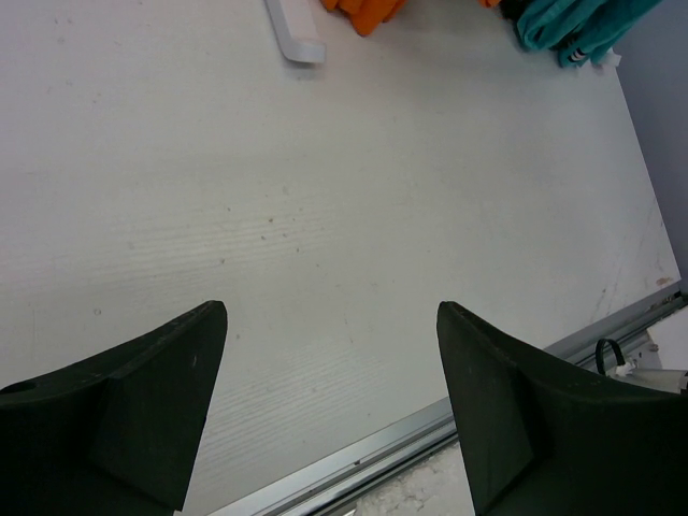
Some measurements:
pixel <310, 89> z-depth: 14 inches
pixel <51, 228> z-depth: 10 inches
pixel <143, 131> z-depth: 11 inches
